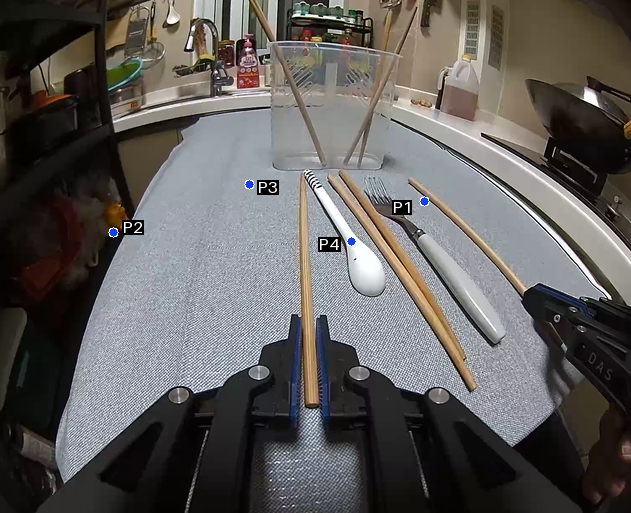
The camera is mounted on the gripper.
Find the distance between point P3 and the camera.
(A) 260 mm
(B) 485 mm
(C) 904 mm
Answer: A
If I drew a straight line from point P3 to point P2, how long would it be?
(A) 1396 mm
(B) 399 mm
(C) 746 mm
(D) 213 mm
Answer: C
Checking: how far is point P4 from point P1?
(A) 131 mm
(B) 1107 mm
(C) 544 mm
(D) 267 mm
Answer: A
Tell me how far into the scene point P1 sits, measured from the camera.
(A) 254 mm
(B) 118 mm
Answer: A
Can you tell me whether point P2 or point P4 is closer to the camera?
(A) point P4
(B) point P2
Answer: A
